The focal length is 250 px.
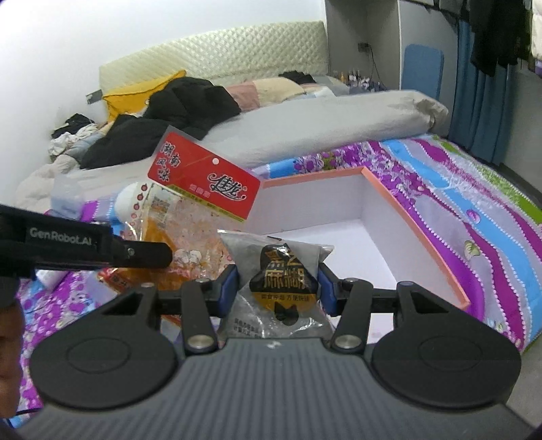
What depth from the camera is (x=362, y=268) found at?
1.285 ft

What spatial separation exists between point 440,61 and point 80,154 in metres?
2.07

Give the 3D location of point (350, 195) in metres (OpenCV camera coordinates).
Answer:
(0.141, -0.027, 0.456)

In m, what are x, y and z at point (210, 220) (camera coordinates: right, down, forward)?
(-0.060, 0.010, 0.230)

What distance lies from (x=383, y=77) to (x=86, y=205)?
6.947ft

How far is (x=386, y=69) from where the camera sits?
1.65 m

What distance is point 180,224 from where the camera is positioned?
0.21 meters

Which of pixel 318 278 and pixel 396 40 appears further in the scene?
pixel 396 40

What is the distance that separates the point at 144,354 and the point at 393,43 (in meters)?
2.12

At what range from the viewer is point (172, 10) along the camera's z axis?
1.34 meters

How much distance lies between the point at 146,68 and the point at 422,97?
1795 mm

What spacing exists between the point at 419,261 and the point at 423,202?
0.25m

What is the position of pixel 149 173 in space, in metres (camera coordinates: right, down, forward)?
(-0.113, -0.032, 0.205)

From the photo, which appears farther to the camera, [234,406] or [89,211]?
[89,211]

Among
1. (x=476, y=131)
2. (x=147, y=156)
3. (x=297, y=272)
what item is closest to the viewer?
(x=297, y=272)

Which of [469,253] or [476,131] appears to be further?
[476,131]

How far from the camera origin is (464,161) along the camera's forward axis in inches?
24.70

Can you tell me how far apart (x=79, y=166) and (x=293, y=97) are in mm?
1026

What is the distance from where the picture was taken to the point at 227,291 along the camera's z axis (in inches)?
4.06

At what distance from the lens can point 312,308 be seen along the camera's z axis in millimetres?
117

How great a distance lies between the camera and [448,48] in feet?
4.66

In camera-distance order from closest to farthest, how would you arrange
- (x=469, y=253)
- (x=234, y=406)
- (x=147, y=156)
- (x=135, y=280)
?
(x=234, y=406)
(x=135, y=280)
(x=469, y=253)
(x=147, y=156)

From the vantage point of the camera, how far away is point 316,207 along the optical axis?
0.46 m
